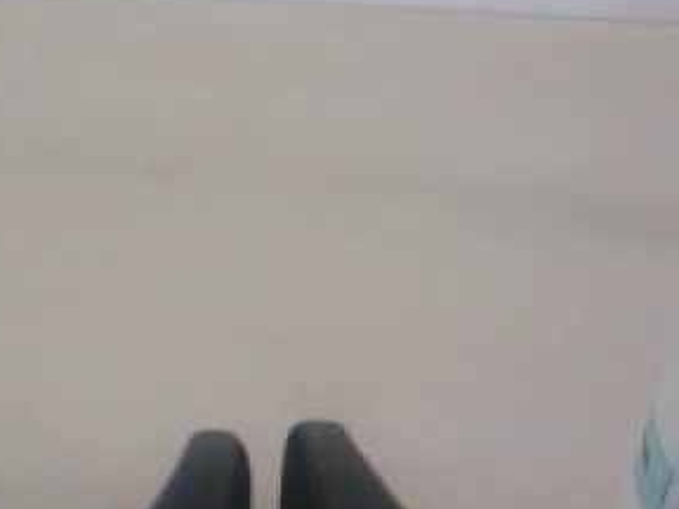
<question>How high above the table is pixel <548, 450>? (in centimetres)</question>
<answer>around 0.0 centimeters</answer>
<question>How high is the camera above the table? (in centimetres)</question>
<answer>around 26.5 centimeters</answer>
